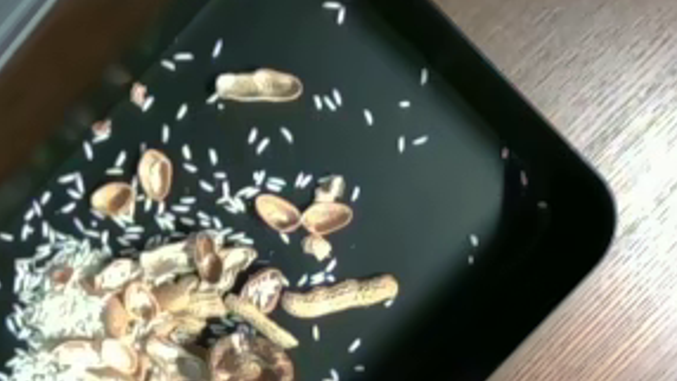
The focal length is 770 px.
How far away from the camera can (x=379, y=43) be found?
315mm

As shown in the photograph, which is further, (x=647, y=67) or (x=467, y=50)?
(x=647, y=67)

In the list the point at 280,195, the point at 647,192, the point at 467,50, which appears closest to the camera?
the point at 467,50

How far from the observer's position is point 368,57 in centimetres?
31.6

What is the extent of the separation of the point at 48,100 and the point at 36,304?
83mm

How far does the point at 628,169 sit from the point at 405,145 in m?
0.101

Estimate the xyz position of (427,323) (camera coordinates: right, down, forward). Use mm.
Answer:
(39, 59, 339)

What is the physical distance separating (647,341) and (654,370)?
0.015 meters

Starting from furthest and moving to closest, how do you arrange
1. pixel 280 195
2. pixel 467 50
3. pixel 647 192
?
1. pixel 647 192
2. pixel 280 195
3. pixel 467 50

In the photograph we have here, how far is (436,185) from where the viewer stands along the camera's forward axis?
1.080 feet

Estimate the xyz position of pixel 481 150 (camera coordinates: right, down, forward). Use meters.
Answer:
(0.061, -0.017, 0.329)

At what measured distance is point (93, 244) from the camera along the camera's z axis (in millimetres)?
311

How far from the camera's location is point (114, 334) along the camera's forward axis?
0.314m

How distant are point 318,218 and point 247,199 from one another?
0.031 m

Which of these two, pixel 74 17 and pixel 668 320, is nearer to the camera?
pixel 74 17

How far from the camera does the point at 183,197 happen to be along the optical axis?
314 mm

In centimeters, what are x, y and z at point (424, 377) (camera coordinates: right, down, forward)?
(3.8, 8.3, 34.0)

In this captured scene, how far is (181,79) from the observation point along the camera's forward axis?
30.7 centimetres

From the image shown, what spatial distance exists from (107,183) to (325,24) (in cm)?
10.9

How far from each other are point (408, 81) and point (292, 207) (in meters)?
0.071

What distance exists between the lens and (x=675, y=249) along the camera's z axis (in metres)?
0.351

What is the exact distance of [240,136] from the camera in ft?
1.029

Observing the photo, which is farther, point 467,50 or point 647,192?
point 647,192
